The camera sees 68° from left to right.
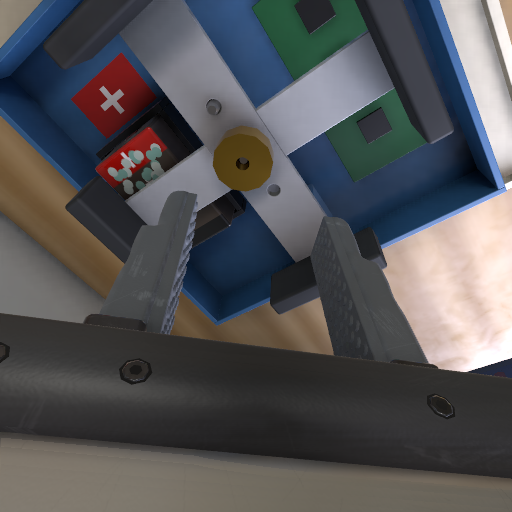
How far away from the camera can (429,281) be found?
1.166ft

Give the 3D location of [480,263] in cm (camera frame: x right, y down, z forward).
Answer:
(20.1, 0.7, 34.0)

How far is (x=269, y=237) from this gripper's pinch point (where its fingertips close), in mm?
136

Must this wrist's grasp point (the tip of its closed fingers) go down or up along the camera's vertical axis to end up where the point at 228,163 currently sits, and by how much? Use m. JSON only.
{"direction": "up", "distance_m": 0.034}

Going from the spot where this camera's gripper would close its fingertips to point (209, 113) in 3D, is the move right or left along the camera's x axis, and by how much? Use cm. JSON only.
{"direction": "left", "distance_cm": 2.3}

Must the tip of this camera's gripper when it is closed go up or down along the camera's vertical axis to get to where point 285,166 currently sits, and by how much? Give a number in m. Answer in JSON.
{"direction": "up", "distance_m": 0.036}

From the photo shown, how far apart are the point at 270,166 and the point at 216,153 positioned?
0.027 metres

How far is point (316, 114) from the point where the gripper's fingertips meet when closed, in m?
0.074

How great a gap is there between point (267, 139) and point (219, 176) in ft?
0.098

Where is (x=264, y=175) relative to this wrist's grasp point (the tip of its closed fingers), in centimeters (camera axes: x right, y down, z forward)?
(0.4, -2.8, 3.7)

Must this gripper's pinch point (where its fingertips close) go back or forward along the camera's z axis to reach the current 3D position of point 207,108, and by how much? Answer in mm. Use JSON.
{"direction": "forward", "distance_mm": 32}

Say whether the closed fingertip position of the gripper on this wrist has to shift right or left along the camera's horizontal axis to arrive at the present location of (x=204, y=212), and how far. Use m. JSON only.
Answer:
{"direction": "left", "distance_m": 0.032}

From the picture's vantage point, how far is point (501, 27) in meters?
0.222

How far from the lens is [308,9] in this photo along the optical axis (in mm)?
198

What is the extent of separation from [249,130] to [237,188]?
0.095 ft

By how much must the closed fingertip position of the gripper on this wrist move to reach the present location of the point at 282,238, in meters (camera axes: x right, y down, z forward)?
(0.016, 0.001, 0.079)

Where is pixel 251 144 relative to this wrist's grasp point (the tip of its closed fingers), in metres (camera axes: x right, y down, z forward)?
(-0.003, -0.041, 0.028)

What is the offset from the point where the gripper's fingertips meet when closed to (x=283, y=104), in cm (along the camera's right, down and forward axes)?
(1.3, -6.2, 3.3)

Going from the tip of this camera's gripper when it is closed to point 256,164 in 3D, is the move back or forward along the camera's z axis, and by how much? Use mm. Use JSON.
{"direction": "forward", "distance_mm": 34}

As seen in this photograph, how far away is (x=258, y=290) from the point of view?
298mm
